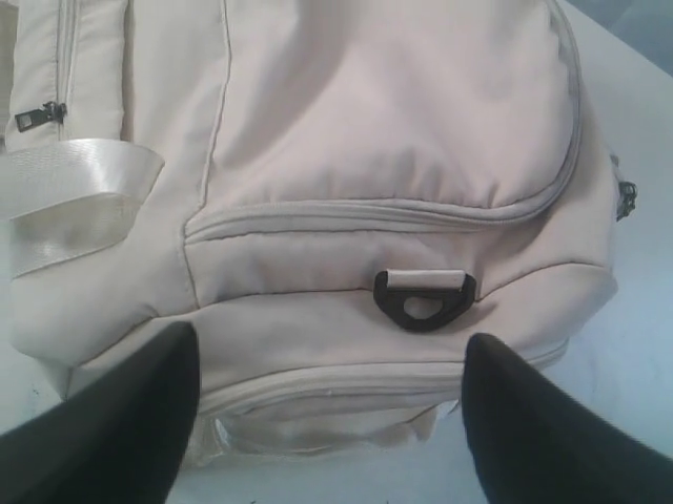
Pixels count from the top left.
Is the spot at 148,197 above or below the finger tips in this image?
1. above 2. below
1
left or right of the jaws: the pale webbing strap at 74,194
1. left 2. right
1
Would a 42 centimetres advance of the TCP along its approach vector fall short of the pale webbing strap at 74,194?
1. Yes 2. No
2
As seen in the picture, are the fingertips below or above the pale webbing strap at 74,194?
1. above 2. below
2
